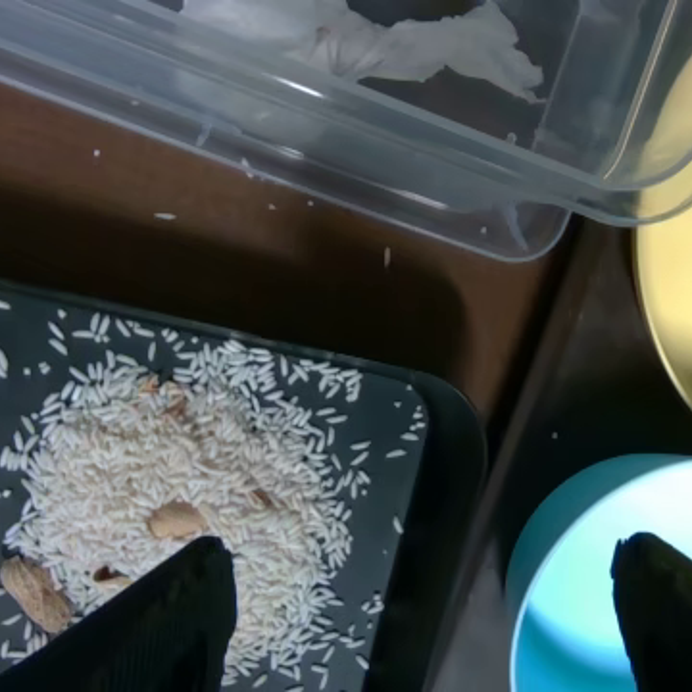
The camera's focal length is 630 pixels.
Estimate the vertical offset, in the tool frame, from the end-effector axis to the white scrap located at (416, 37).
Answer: Up 73 mm
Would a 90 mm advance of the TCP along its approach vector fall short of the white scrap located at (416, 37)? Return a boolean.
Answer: True
